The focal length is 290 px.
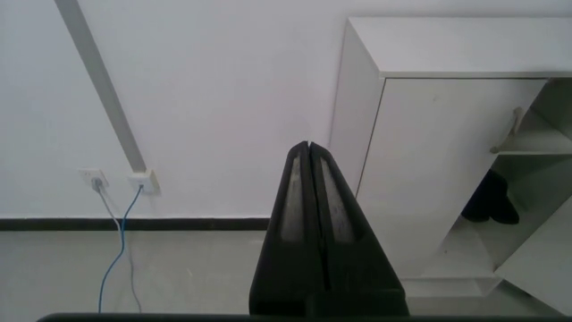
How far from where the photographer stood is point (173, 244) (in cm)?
112.8

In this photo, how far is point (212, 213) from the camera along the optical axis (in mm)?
1117

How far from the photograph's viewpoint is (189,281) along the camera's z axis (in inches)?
40.80

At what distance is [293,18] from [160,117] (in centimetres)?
45.1

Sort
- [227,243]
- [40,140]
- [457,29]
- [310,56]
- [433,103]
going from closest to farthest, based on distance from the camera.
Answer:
[433,103]
[457,29]
[310,56]
[40,140]
[227,243]

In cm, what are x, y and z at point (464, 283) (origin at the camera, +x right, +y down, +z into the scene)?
(63.0, 41.4, 102.9)

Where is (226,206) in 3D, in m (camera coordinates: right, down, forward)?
(-0.216, 0.152, 1.093)

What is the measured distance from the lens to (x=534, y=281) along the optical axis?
84.8 cm

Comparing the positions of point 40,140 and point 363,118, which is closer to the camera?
point 363,118

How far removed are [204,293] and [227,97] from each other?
671 mm

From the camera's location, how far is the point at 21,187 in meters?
1.012

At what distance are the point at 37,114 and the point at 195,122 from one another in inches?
17.14

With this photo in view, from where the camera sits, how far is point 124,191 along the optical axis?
40.43 inches

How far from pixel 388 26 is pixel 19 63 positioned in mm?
870

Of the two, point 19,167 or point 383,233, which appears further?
point 19,167

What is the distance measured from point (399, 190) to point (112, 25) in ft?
2.409

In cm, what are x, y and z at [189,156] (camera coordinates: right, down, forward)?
(-30.2, -2.8, 92.7)

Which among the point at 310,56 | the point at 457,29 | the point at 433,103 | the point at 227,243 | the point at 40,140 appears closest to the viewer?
the point at 433,103

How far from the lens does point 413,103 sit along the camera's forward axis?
1.536 feet

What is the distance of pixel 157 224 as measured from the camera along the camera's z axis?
1140mm

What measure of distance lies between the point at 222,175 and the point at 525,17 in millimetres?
902

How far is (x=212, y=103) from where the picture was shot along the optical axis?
803mm
